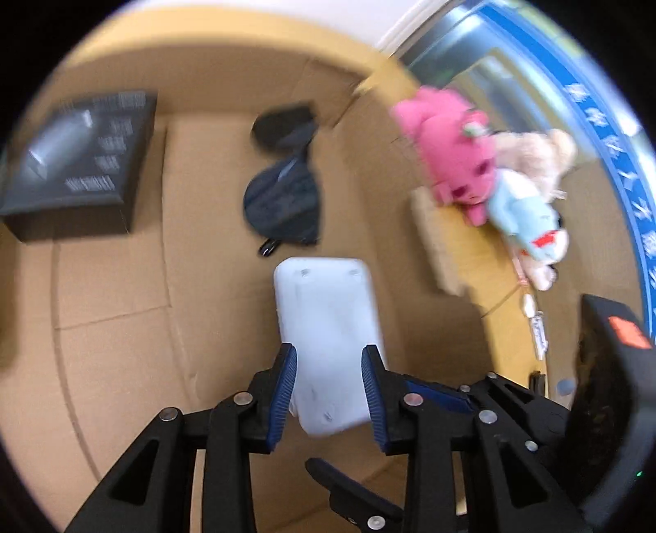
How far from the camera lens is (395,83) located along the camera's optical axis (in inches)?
17.12

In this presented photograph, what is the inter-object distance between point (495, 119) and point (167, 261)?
2.505 ft

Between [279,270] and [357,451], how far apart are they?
0.480 feet

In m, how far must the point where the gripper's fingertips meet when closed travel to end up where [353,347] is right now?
0.029

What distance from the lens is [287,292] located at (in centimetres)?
14.5

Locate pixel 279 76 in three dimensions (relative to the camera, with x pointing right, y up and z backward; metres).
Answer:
(-0.044, 0.186, -0.168)

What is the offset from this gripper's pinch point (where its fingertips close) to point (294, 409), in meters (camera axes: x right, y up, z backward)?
(-0.019, -0.036, 0.001)

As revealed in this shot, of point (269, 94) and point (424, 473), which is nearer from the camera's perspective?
point (424, 473)

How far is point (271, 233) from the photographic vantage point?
167 millimetres

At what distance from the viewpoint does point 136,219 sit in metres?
0.130

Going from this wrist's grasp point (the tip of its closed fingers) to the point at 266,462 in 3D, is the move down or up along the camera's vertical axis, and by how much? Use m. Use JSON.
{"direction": "down", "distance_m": 0.082}

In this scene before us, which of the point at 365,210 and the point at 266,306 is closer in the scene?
the point at 266,306

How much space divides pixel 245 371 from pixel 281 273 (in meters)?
0.065

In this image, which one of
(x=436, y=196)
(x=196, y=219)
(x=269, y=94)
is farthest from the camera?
(x=436, y=196)

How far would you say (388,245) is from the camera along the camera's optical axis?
8.22 inches

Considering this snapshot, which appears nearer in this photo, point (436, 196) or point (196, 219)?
point (196, 219)

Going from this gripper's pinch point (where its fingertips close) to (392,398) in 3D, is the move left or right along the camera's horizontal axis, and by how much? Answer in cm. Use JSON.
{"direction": "right", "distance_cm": 2.2}

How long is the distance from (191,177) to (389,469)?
27.7 cm

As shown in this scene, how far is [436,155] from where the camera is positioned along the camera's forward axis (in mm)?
278

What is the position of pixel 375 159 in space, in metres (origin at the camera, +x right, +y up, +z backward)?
(0.042, 0.110, -0.205)

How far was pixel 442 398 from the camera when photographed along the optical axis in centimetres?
12.8

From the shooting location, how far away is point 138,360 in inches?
4.45

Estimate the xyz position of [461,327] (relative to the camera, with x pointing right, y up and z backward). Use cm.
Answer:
(9.7, -3.3, -16.6)

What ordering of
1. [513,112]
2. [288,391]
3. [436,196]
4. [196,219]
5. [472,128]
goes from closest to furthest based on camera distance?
[288,391], [196,219], [472,128], [436,196], [513,112]

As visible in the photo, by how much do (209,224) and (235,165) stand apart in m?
0.059

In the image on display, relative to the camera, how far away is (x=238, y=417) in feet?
0.212

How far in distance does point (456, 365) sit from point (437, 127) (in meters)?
0.288
